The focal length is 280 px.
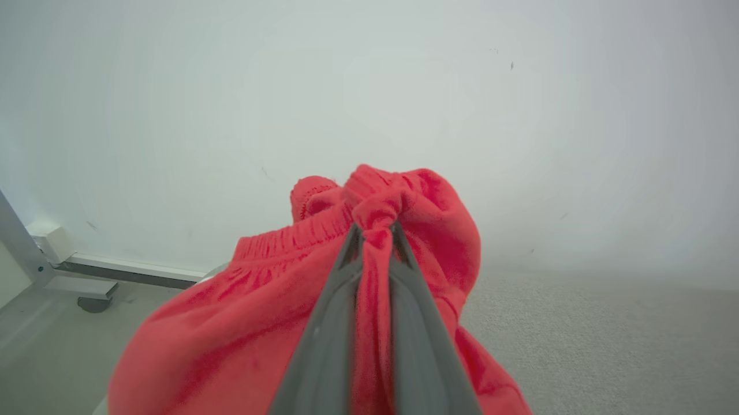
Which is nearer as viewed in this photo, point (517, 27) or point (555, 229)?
point (517, 27)

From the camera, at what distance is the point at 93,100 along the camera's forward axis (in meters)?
0.434

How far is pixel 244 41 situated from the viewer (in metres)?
0.388

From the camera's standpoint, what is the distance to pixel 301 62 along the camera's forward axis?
0.398 m

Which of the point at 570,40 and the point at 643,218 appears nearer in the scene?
the point at 570,40

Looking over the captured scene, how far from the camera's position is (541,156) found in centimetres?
44.3

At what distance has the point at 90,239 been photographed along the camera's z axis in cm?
58.0

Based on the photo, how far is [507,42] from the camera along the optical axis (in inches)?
14.65

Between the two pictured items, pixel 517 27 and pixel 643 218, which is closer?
pixel 517 27

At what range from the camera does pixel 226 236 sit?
0.559 metres

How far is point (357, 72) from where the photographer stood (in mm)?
400

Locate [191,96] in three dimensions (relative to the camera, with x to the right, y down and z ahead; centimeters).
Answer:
(-27.6, -19.2, 42.8)

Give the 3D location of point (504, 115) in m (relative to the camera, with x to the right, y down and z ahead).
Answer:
(0.200, -0.156, 0.416)

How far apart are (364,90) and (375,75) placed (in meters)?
0.026

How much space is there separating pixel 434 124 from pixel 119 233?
2.156 ft

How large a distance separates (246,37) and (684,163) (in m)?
0.706

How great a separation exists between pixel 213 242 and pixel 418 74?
492 mm

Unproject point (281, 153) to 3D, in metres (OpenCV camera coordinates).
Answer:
(-0.146, -0.110, 0.466)

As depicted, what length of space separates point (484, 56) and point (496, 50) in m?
0.017

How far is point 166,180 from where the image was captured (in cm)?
50.3

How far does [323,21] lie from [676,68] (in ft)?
1.646
